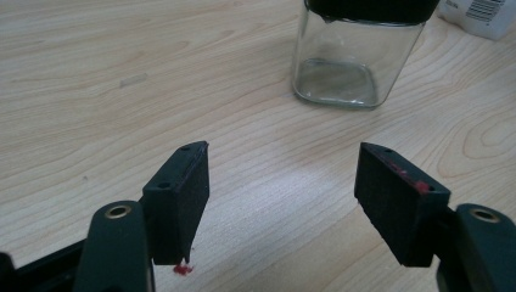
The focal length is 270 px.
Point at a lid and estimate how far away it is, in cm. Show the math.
Location: (380, 11)
Endpoints: (315, 12), (431, 12)
Size in the image = 431 − 315 = 116 px
True size ≈ 6.1 cm
Depth = focal length × true size ÷ size in the image = 270 × 6.1 ÷ 116 = 14.2 cm
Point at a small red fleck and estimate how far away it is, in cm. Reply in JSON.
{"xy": [183, 270], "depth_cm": 12.1}
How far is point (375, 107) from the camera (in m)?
0.201
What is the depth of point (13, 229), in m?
0.129
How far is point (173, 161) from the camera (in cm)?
8.4
